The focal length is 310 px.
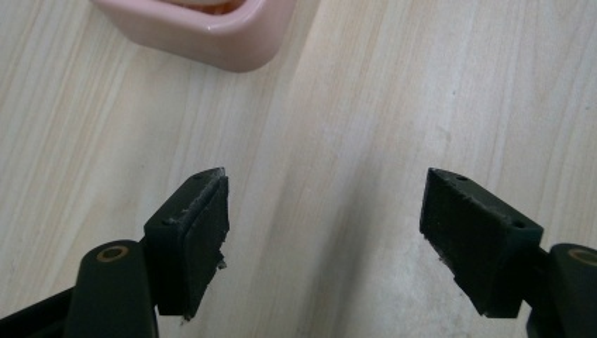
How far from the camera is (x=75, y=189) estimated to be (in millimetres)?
145

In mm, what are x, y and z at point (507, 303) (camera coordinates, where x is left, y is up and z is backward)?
(-49, -32, -71)

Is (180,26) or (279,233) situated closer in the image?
(180,26)

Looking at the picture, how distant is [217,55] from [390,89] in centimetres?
7.9

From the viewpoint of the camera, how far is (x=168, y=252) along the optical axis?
6.8cm

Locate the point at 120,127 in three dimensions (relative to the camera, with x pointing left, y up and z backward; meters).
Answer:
(0.086, 0.020, -0.147)

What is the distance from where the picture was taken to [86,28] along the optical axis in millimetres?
153

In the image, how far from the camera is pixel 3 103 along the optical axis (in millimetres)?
151

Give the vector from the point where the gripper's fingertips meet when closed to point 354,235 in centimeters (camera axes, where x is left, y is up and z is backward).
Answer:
(-1.5, -2.2, -2.3)

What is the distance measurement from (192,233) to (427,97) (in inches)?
4.67

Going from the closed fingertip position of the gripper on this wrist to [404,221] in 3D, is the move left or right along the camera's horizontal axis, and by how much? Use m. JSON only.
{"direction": "right", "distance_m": 0.038}

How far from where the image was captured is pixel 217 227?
9.1 cm

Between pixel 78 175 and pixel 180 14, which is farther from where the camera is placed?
pixel 78 175

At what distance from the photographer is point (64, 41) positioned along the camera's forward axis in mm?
153

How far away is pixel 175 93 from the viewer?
147 millimetres

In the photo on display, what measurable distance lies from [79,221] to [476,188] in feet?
0.543

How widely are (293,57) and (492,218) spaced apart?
0.110 metres

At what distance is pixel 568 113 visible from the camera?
0.136 metres

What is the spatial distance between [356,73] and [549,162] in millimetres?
95

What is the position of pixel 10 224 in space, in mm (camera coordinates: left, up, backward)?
(138, -27, -146)

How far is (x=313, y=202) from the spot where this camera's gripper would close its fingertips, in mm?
27

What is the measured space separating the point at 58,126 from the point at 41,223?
47 mm

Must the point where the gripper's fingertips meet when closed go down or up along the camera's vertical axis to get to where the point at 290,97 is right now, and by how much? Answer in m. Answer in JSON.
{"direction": "up", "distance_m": 0.041}

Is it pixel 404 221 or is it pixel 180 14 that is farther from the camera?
pixel 404 221

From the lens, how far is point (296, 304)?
13.6 cm
